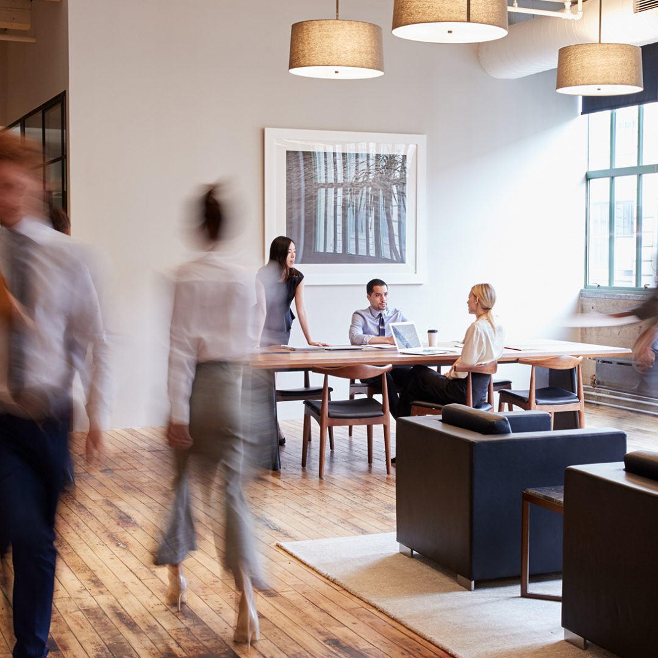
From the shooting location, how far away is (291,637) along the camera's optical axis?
4.01 meters

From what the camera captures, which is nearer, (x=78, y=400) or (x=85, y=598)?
(x=85, y=598)

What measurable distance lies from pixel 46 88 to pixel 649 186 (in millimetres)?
5901

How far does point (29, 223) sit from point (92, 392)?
57cm

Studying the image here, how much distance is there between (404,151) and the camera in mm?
9997

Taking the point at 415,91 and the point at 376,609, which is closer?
the point at 376,609

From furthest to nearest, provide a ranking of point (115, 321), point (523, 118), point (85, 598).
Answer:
1. point (523, 118)
2. point (115, 321)
3. point (85, 598)

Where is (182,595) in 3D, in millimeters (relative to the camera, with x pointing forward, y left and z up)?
(4362, 616, -1120)

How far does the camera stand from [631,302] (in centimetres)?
1044

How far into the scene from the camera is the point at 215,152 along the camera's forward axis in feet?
30.3

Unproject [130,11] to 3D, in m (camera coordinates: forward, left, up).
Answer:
(8.84, 1.67, 2.68)

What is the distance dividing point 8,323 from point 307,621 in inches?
72.0

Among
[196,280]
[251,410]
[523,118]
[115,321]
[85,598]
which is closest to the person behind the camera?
[196,280]

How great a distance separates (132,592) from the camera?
180 inches

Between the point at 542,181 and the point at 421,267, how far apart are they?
67.5 inches

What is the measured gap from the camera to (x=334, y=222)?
31.8ft

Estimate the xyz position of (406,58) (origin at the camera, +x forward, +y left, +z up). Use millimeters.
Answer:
(9984, -735, 2578)

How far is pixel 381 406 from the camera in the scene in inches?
283

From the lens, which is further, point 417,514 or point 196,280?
point 417,514

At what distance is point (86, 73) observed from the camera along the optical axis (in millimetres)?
8718

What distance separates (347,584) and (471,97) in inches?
267

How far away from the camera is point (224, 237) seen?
3840 mm

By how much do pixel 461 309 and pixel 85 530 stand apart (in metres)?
5.60
